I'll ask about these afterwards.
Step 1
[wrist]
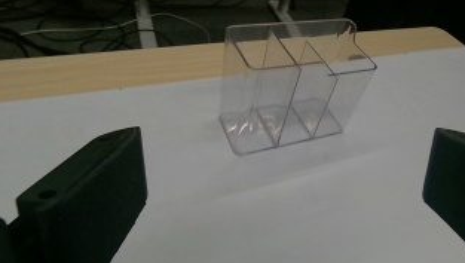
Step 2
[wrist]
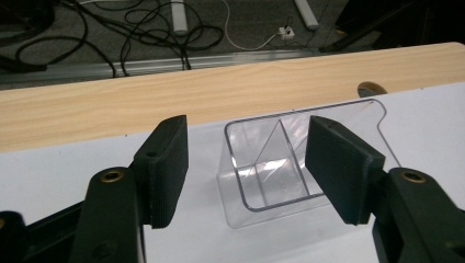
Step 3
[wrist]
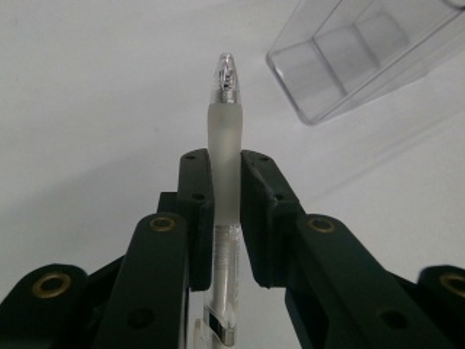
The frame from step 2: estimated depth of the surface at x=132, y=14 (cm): 127.6
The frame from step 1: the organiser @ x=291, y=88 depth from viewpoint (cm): 25.9
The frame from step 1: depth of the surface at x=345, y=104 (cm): 30.2
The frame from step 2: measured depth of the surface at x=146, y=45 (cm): 118.9
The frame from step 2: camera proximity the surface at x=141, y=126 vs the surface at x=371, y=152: surface at x=371, y=152
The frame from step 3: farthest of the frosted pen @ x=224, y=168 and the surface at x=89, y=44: surface at x=89, y=44
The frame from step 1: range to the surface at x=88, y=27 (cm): 155.9
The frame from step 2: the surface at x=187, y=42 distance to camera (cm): 123.3
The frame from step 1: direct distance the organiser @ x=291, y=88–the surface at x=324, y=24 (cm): 8.5
